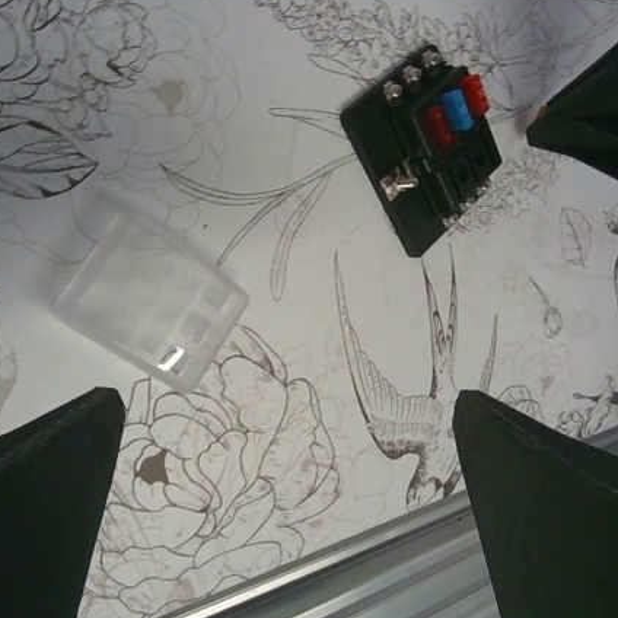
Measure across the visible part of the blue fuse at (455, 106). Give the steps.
True size ≈ 1.9 cm
Edges: (450, 93), (465, 131)
Size in pixels = √((465 - 450)² + (131 - 93)²) = 41 px
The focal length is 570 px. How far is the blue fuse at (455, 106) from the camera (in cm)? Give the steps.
Depth = focal length × true size / size in pixels = 570 × 1.9 / 41 = 26.4 cm
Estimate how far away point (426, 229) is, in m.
0.299
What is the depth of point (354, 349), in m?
0.294
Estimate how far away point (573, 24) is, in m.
0.345
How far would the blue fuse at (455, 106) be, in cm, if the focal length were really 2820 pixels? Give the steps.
Depth = focal length × true size / size in pixels = 2820 × 1.9 / 41 = 130.7 cm
